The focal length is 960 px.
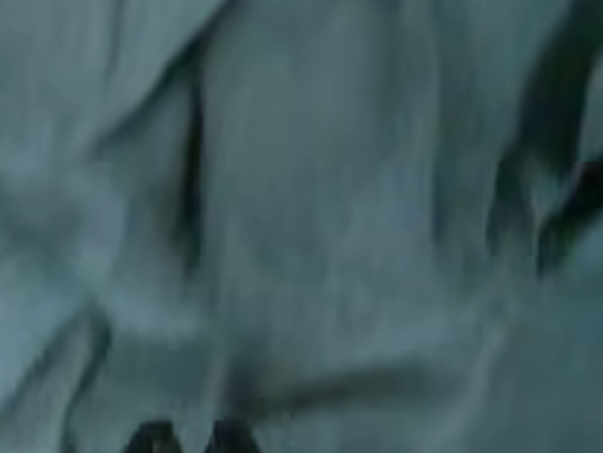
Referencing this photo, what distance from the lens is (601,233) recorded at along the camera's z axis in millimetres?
198

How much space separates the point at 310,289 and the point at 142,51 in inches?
2.24

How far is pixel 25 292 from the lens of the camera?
180mm

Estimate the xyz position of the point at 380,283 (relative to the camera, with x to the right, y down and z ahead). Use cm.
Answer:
(1.5, 1.1, 19.1)

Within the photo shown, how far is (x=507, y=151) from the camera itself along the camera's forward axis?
0.612ft

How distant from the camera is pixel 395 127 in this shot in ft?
0.595

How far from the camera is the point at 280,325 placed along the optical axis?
19.0 cm

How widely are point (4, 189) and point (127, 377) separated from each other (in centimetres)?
4.5

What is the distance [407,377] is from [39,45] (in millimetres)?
99

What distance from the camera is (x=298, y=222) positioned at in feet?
0.604

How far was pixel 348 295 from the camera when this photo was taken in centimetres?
19.1

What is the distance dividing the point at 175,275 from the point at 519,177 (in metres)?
0.069

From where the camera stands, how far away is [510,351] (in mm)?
204

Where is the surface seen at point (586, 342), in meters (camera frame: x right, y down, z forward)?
(0.058, 0.023, 0.207)

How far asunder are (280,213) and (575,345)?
0.070 m

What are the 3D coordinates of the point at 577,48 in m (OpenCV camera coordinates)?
(0.051, -0.033, 0.182)

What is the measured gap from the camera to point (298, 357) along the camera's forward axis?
193mm

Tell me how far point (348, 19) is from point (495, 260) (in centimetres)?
5.7
